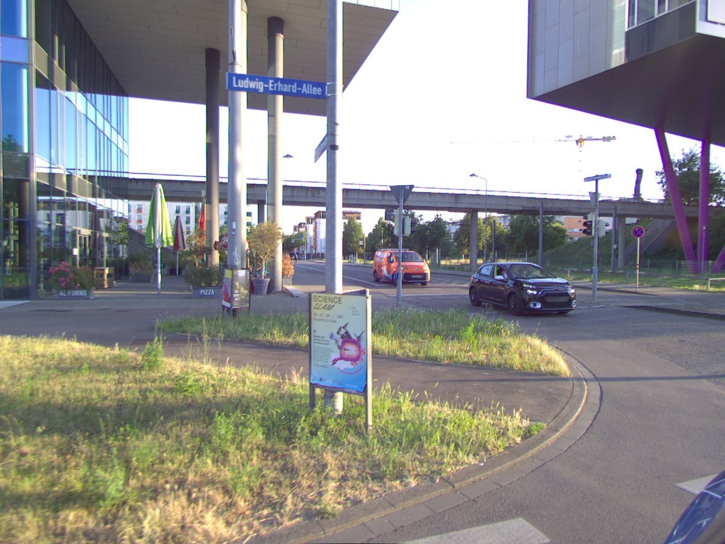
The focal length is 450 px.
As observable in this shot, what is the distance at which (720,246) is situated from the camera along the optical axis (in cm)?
4492

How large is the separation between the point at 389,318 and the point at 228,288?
389 centimetres

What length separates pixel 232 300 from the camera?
10297mm

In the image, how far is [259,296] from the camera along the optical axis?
421 inches

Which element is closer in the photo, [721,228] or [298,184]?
[298,184]

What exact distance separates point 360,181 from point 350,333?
32073 mm

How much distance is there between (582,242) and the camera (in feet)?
211

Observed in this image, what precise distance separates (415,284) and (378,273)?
11.4 feet

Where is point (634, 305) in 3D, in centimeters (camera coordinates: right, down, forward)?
(836, 100, 1400)

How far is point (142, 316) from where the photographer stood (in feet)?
35.7

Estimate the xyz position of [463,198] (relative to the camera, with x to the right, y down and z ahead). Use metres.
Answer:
(9.44, -6.63, 42.20)

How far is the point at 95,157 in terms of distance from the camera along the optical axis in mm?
20611

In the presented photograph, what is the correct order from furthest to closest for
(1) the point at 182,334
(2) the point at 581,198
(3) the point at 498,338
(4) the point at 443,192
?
(2) the point at 581,198 > (4) the point at 443,192 > (1) the point at 182,334 > (3) the point at 498,338

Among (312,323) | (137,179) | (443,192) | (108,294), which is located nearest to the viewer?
(312,323)

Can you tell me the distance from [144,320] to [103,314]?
171 cm

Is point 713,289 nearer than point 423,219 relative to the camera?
Yes

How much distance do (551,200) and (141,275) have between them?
37.6 metres

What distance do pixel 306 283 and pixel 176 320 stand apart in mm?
12603

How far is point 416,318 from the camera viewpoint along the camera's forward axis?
10840 mm

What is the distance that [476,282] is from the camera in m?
15.1

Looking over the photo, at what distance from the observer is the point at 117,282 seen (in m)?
24.1

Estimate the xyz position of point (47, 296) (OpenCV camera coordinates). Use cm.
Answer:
(-1076, 79, 1521)

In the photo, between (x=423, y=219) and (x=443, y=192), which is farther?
(x=423, y=219)
